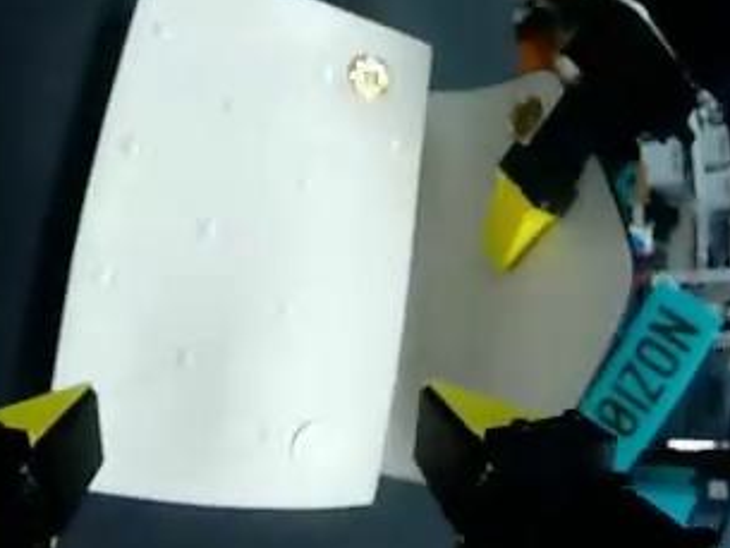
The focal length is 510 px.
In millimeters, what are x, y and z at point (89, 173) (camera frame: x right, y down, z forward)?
(-115, -41, 188)

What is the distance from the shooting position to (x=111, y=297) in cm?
14.7

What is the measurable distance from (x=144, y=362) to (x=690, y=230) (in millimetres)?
2752

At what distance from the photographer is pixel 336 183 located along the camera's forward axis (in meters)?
0.188

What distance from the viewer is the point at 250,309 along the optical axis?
172mm

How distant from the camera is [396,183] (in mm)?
202

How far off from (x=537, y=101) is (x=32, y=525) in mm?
217

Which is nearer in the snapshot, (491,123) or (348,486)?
(348,486)

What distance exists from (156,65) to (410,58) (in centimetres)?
10.8

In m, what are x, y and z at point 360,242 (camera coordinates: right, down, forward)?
(-0.002, -0.012, 0.194)

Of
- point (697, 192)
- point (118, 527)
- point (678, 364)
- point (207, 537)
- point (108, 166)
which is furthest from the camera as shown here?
point (697, 192)

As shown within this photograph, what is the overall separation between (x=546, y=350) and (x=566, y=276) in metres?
0.030

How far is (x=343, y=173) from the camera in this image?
0.189 meters

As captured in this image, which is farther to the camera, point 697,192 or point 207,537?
point 697,192

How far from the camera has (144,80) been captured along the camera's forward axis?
0.151 metres

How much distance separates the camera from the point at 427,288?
0.768 ft

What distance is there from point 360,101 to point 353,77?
0.033 feet

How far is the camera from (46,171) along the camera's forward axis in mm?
172

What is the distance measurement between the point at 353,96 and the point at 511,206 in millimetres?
76

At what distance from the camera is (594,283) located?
0.183 meters

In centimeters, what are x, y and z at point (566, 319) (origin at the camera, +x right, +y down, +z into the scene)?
(8.0, 2.0, 19.0)

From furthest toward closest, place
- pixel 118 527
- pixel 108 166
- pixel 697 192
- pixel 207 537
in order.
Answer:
pixel 697 192, pixel 207 537, pixel 118 527, pixel 108 166

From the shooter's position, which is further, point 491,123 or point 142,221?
point 491,123
